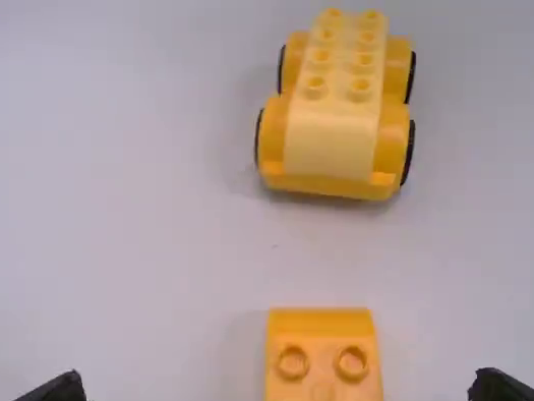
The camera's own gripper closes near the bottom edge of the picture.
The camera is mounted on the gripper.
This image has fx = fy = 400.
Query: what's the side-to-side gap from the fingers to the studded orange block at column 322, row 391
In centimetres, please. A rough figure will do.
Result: That's 1 centimetre to the right.
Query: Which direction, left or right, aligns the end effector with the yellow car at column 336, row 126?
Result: Right, I think.
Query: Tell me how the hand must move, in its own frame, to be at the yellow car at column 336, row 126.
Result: Move the gripper 2.0 centimetres to the right, 5.0 centimetres up and 7.2 centimetres forward.
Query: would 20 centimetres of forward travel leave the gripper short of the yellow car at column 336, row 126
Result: No
